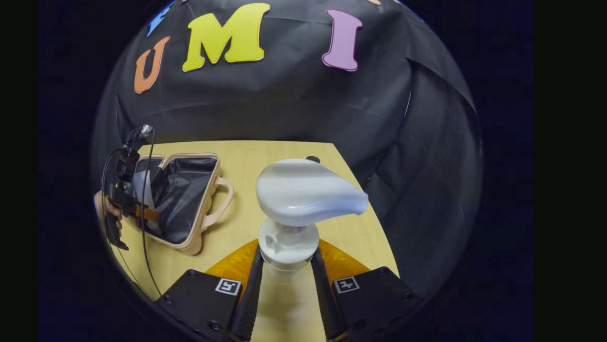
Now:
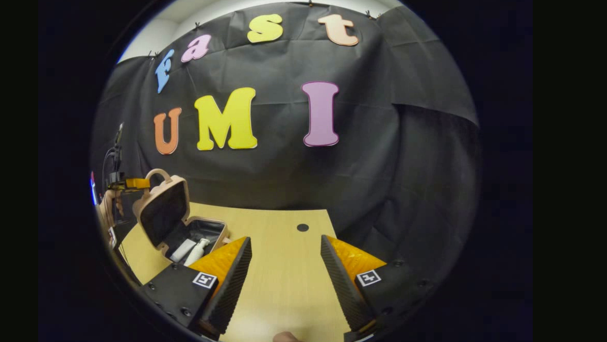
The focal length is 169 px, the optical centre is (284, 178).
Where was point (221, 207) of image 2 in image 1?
[210, 141]
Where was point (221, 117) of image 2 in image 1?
[220, 30]
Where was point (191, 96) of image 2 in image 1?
[185, 20]
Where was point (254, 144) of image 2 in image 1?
[260, 56]
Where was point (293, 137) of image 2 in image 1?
[310, 53]
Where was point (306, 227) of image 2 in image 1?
[317, 159]
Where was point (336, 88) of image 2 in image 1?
[360, 23]
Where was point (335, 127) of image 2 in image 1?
[355, 55]
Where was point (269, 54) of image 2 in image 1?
out of view
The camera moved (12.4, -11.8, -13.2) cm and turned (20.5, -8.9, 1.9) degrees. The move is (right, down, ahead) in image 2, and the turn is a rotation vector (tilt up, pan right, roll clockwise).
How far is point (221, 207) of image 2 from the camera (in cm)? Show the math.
In image 1: (210, 141)
Lens distortion: too large to triangulate
Estimated depth ≈ 90.5 cm
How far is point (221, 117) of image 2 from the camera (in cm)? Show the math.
In image 1: (220, 30)
Lens distortion: too large to triangulate
Estimated depth ≈ 74.2 cm
